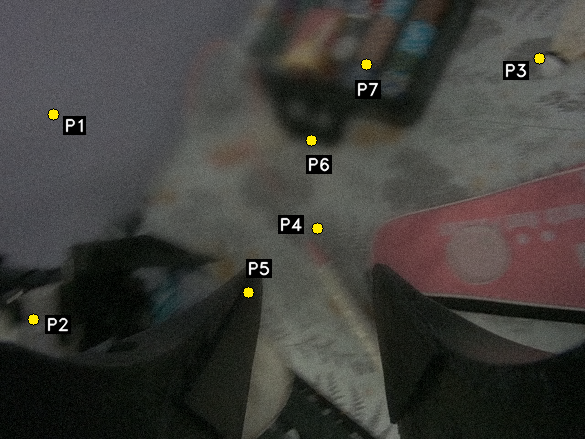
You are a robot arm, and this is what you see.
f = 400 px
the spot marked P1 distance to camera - 72.5 cm
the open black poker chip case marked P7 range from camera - 52.3 cm
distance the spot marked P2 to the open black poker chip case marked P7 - 45.9 cm
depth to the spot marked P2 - 28.4 cm
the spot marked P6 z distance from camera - 60.5 cm
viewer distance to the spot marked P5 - 12.3 cm
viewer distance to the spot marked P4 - 57.3 cm
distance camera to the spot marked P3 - 46.3 cm
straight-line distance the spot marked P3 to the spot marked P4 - 35.6 cm
